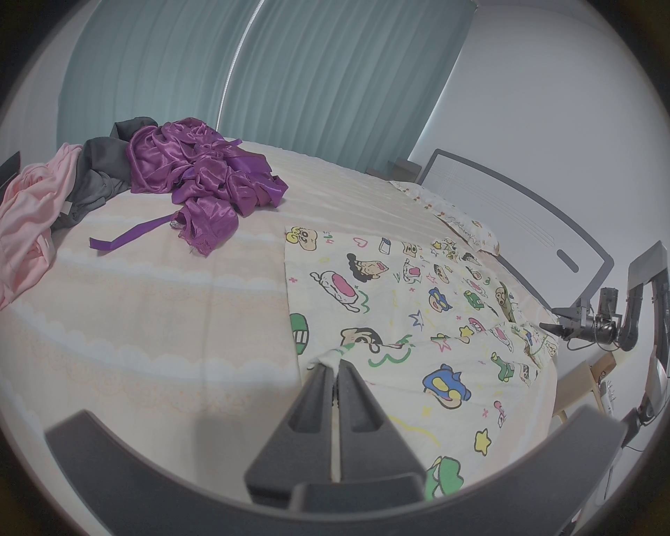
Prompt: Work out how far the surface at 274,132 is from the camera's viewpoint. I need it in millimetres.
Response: 1062 mm

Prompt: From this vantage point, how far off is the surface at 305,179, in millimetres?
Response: 477 mm

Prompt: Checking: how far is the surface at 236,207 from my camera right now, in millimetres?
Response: 231 mm

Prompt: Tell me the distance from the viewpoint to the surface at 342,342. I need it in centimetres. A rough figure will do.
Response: 13 cm

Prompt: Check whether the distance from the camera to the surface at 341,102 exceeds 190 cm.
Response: No

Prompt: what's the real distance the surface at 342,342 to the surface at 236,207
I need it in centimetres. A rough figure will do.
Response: 23 cm

